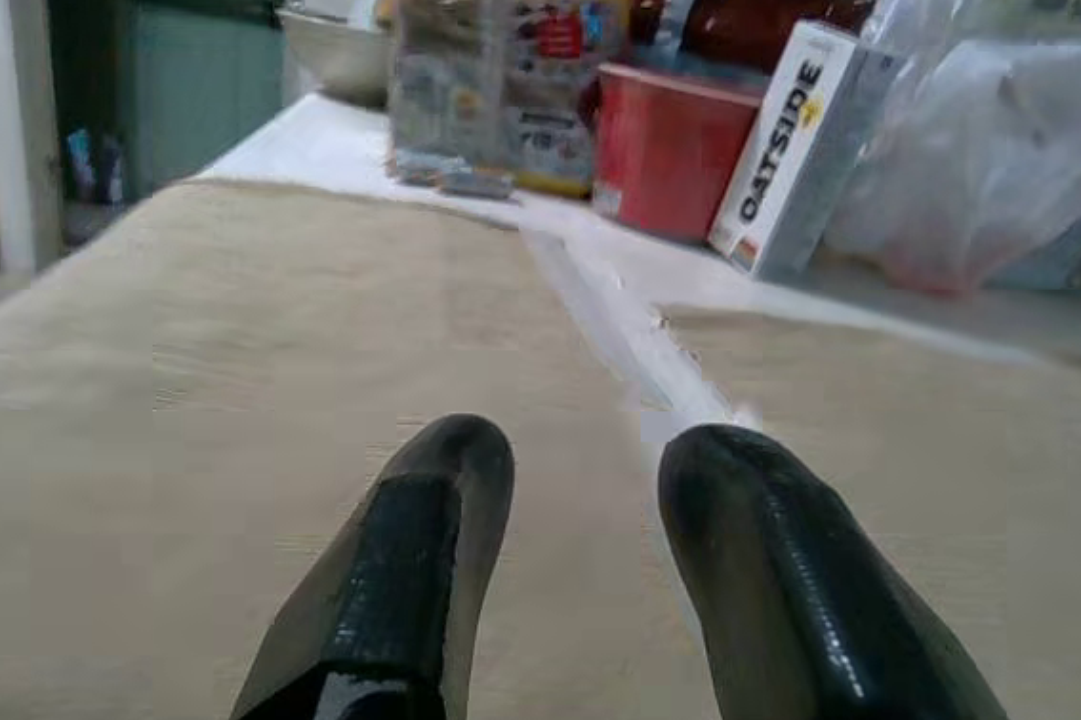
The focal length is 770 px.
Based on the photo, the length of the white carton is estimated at 4.7 in.
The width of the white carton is 2.1 in.
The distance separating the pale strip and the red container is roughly 7.2 in.
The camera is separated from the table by 6.8 in.
